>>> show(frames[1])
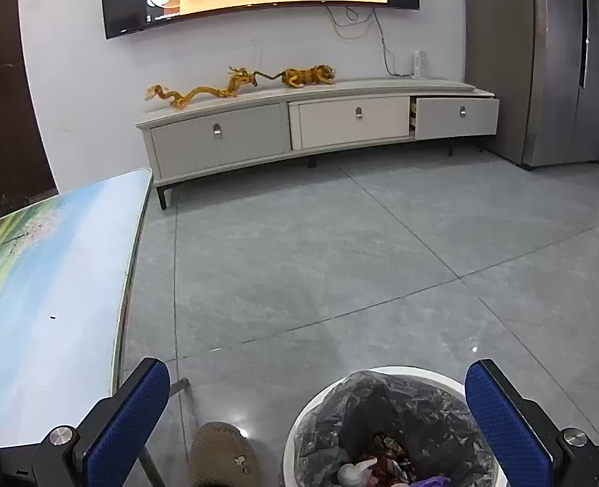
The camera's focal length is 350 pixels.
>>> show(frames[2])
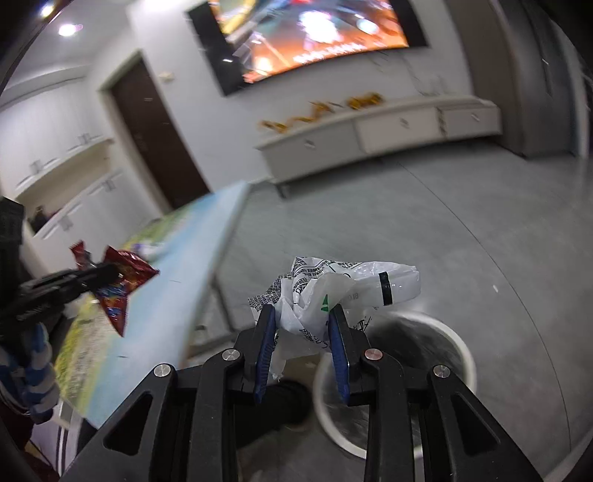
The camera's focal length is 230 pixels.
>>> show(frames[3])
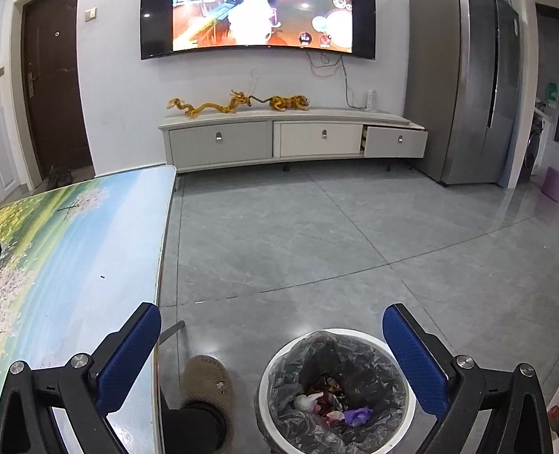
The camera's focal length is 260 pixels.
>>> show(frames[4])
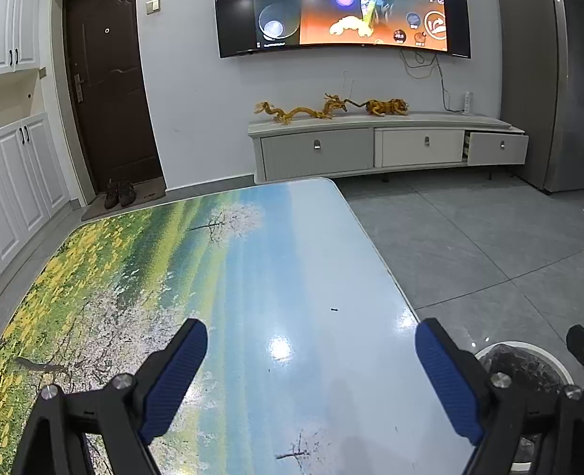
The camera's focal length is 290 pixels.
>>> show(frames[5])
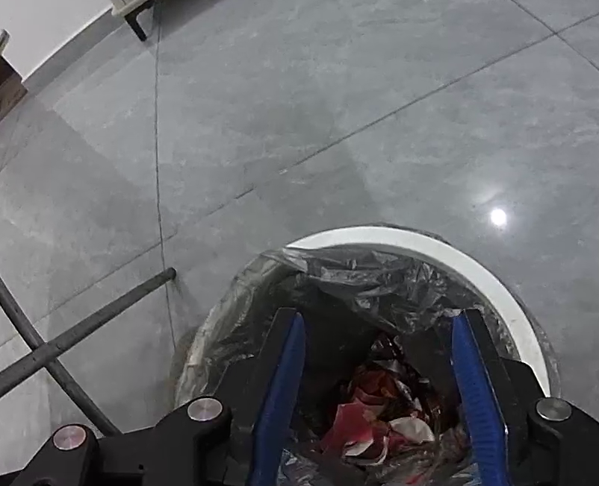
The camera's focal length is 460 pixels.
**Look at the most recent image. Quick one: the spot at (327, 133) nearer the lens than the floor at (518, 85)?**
No.

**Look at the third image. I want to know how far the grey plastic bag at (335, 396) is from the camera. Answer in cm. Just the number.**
41.8

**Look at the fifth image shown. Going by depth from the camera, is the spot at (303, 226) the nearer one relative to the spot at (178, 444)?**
No.

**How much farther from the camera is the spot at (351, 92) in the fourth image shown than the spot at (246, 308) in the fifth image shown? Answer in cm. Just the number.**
121.4

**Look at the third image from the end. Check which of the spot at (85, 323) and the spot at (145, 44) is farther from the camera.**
spot at (145, 44)

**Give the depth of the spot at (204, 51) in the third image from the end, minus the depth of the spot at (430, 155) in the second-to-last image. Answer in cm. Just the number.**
-23.3

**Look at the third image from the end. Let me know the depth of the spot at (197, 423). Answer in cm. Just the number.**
32.6

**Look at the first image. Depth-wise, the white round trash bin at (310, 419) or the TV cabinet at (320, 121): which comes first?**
white round trash bin

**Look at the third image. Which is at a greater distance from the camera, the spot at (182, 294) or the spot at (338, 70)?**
spot at (338, 70)

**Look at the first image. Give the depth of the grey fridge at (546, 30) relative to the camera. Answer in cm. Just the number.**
113.5

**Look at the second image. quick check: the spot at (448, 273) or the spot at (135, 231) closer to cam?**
spot at (448, 273)

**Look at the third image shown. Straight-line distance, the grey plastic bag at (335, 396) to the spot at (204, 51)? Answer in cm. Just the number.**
169.6

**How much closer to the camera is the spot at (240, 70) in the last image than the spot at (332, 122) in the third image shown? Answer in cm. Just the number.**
50.4

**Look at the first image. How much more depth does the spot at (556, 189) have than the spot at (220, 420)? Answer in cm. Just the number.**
77.1

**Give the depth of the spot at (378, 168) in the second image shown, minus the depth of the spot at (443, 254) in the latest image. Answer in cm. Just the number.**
112.6

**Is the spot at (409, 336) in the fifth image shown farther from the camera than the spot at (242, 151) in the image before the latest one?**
No.

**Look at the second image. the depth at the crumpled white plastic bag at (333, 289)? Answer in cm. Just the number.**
10.6

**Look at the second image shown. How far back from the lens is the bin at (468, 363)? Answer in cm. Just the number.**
24.0

